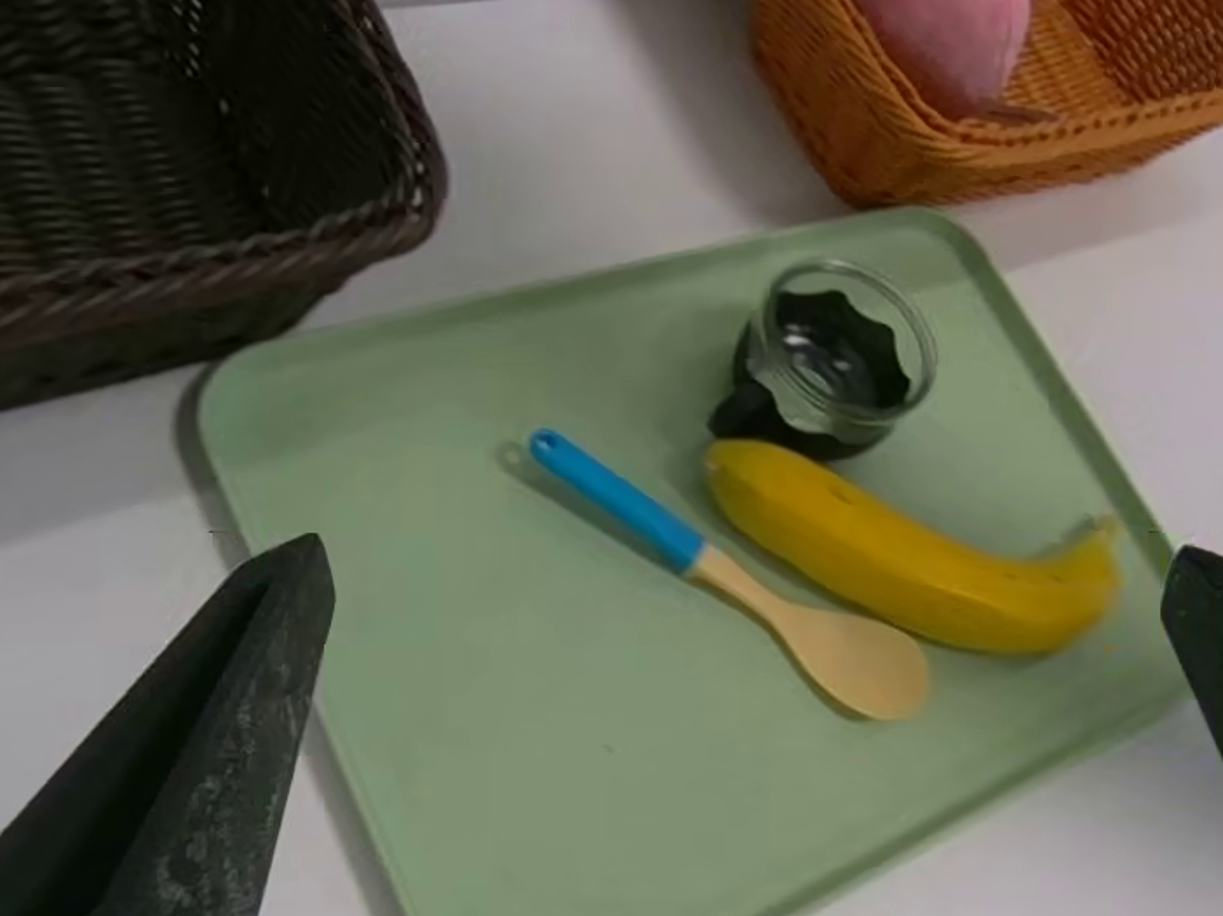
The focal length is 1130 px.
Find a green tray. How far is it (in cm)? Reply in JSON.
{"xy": [624, 800], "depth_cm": 39.5}
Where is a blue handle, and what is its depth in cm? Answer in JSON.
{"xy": [561, 457], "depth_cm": 41.8}
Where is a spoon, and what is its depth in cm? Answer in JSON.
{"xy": [856, 657], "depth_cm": 44.0}
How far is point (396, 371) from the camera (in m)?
0.434
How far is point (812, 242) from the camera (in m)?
0.529
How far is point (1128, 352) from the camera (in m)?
0.577
